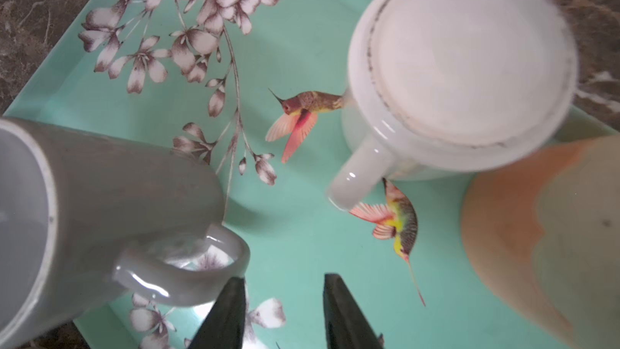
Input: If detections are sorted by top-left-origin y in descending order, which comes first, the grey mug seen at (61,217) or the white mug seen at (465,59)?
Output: the grey mug
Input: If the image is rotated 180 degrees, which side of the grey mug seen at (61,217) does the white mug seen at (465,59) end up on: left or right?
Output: left
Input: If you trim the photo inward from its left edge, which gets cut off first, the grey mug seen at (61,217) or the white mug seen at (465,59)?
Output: the grey mug
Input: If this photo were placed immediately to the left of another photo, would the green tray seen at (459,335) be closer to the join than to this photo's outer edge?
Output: yes
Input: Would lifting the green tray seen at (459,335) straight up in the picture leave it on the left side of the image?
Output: no
